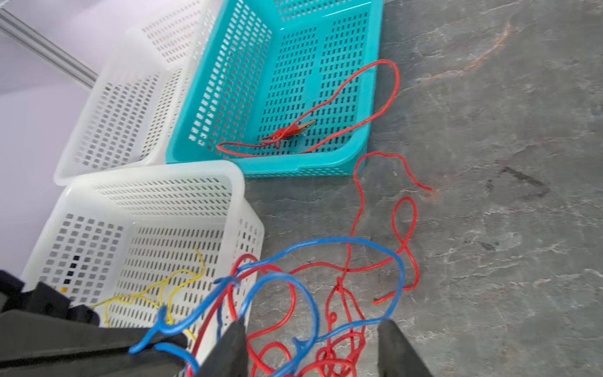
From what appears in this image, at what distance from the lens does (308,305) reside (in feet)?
1.078

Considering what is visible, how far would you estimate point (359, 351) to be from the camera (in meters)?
0.283

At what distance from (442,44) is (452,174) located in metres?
0.174

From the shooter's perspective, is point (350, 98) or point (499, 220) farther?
point (350, 98)

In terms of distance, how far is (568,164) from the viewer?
0.850 feet

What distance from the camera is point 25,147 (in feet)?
2.256

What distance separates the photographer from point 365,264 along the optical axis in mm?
315

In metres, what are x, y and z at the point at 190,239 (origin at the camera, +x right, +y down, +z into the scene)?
(-0.160, 0.067, 0.438)

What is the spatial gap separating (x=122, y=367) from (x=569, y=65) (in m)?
0.430

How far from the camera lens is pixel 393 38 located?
0.405 meters

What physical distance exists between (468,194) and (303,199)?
18.9 cm

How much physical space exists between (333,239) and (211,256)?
0.579ft

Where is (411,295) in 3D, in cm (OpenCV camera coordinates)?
(10.6, 9.5, 28.4)

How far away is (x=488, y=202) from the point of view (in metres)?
0.280

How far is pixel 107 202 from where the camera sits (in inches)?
18.50

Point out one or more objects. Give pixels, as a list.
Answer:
- red cable (362, 198)

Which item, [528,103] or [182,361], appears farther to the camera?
[528,103]
